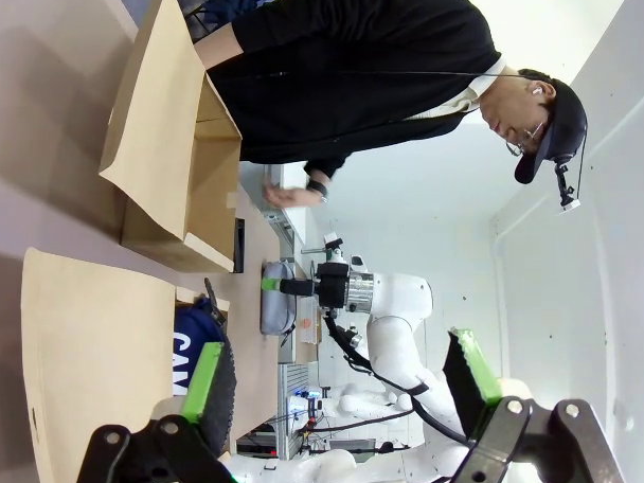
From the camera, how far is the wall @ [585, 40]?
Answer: 1.85 m.
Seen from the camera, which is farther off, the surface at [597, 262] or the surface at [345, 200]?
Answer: The surface at [345, 200].
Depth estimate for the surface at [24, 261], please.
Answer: 0.20 m.
